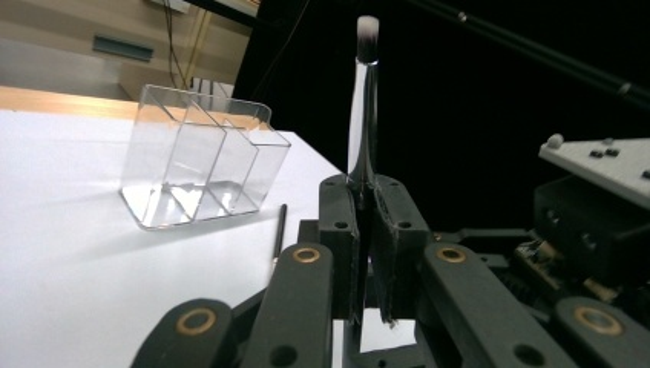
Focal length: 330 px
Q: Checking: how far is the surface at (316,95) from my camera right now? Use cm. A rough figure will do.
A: About 128 centimetres from the camera.
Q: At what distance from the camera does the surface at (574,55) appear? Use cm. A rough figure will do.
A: 78 centimetres.
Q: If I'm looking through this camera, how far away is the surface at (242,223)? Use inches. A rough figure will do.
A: Somewhere near 13 inches.
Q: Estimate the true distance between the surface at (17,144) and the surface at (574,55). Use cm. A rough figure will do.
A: About 102 centimetres.
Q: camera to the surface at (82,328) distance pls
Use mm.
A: Close to 187 millimetres.
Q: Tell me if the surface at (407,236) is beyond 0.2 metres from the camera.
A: No.
